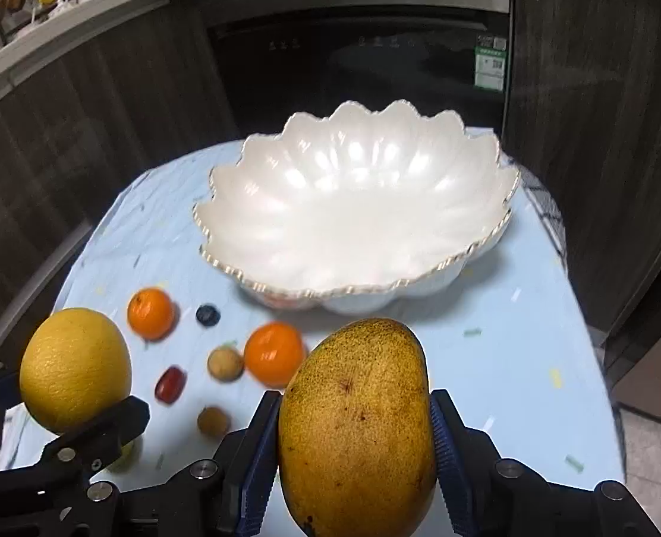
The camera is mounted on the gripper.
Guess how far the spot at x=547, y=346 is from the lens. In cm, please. roughly 23.0 cm
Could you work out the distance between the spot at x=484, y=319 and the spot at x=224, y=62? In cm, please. roughly 72.0 cm
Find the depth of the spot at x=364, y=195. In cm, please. roughly 38.2 cm
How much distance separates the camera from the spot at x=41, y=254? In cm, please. roughly 53.1 cm
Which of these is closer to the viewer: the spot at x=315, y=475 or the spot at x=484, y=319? the spot at x=315, y=475
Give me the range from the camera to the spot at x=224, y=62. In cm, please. roughly 67.1 cm
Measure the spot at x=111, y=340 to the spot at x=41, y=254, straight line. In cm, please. roughly 60.3 cm
